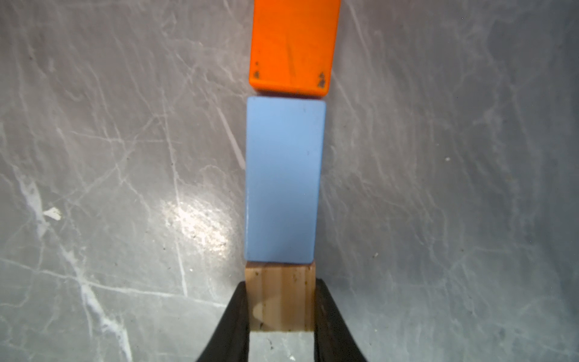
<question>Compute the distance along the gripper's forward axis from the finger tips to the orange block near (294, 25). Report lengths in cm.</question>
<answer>2.1 centimetres or so.</answer>
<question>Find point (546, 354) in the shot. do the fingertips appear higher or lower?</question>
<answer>The fingertips are higher in the shot.</answer>
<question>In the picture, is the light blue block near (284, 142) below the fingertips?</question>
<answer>No.</answer>
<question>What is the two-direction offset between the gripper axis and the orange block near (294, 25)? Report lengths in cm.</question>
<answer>Move the gripper 0.3 centimetres right and 10.0 centimetres up.</answer>
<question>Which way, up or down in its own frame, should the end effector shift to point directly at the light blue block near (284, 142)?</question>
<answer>Shift up.</answer>
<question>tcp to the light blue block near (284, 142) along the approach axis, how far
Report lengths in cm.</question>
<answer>Around 1.0 centimetres forward.</answer>
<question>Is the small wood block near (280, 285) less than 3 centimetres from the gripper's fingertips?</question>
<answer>Yes.</answer>
